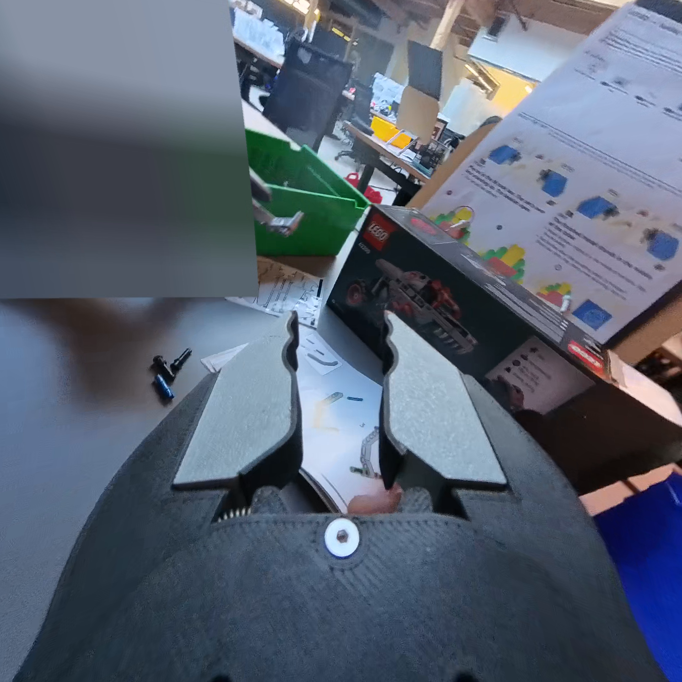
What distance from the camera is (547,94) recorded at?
37.6 centimetres

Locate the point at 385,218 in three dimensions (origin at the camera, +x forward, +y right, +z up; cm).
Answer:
(29.8, 4.7, 12.7)

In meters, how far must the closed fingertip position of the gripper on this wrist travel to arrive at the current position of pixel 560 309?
0.32

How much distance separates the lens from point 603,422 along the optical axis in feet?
0.78

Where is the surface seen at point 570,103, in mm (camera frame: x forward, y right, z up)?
(366, 293, 304)

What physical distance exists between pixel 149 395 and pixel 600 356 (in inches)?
14.93

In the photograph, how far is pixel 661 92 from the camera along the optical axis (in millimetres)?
343

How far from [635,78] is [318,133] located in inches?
51.65

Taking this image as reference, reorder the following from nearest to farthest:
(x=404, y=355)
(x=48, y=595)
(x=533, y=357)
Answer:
(x=404, y=355), (x=48, y=595), (x=533, y=357)

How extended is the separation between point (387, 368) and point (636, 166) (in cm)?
44.5

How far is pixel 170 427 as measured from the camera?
74 millimetres

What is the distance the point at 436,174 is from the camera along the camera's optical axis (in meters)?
0.41

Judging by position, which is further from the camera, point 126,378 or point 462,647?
point 126,378

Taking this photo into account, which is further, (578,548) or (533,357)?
(533,357)

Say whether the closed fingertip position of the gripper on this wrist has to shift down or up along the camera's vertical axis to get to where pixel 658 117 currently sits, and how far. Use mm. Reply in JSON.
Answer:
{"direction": "up", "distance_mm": 249}

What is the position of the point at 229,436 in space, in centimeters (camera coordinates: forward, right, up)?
(7.2, -2.8, -2.4)

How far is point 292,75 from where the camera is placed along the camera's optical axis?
4.680 ft

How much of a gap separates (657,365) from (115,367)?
2317mm

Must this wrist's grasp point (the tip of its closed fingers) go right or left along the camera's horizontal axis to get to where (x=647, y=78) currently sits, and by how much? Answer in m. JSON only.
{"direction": "right", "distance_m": 0.376}

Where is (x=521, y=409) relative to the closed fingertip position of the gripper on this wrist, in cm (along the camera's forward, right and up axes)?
(10.6, 16.4, -7.6)

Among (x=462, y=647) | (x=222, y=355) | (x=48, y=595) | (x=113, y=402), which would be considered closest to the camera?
(x=462, y=647)

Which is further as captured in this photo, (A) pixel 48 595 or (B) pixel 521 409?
(B) pixel 521 409

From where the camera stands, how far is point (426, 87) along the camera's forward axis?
1.69 meters

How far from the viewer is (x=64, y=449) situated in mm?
178

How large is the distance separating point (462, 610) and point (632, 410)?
0.913ft

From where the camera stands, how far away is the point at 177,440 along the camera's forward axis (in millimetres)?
71

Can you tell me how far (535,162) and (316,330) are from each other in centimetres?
35.3
